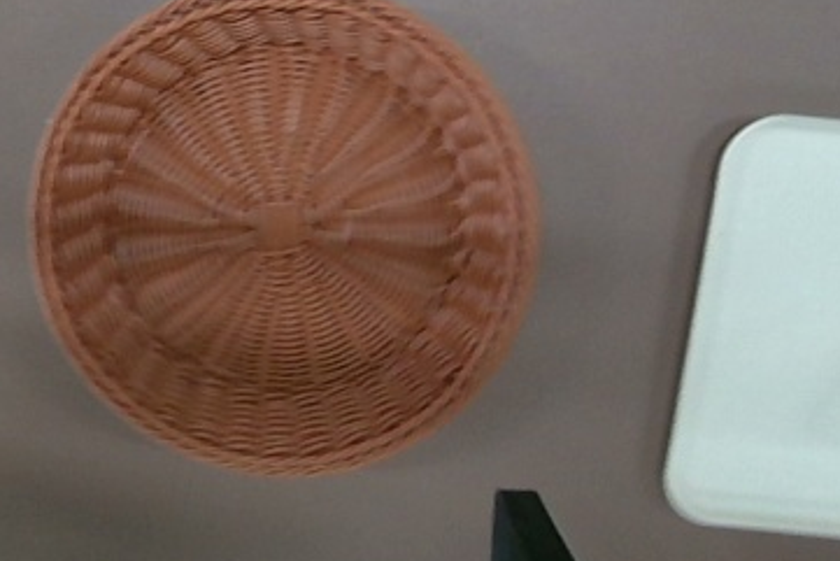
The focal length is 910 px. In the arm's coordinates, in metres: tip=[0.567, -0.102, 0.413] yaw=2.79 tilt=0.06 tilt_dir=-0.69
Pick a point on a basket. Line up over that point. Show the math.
Basket: pixel (285, 224)
Where the gripper would land: (318, 204)
Error right in the image ≈ -0.021 m
Error up in the image ≈ -0.013 m
Image right, in the arm's axes = (cos(yaw), sin(yaw)) = (cos(2.79), sin(2.79)) = (-0.939, 0.344)
Image up, in the arm's axes = (-sin(yaw), cos(yaw)) = (-0.344, -0.939)
Move = error right × image right + error up × image up = -0.021 × (-0.939, 0.344) + (-0.013) × (-0.344, -0.939) = (0.024, 0.005) m
New position = tip + move = (0.567, -0.102) + (0.024, 0.005) = (0.591, -0.097) m
Distance to move = √(0.024² + 0.005²) = 0.025 m
Lined up before the move (within 0.02 m)? 0.025 ≥ 0.02, so no
